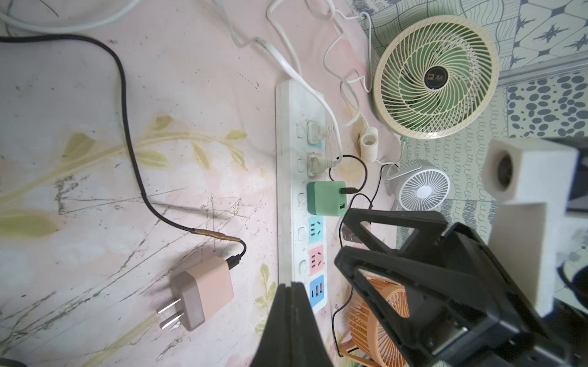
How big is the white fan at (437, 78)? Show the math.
True size ≈ 23.9 cm
Edge pixels: (393, 40), (479, 115)
Apparent size = √((479 − 393)² + (115 − 40)²) = 114 px
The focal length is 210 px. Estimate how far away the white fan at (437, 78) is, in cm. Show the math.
Depth = focal length × true size / apparent size = 210 × 23.9 / 114 = 44.0 cm
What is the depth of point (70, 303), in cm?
14.3
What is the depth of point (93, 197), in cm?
15.2
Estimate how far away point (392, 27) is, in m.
0.466
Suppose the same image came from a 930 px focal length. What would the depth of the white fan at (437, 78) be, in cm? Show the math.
Depth = focal length × true size / apparent size = 930 × 23.9 / 114 = 195.0 cm
